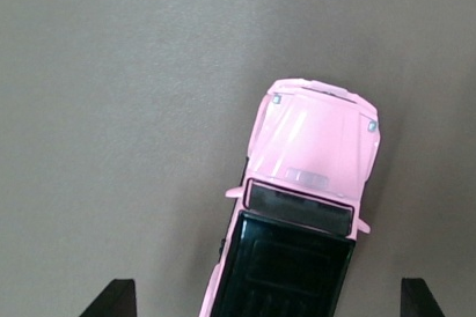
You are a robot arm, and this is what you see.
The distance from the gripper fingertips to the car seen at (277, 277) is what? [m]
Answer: 0.009 meters
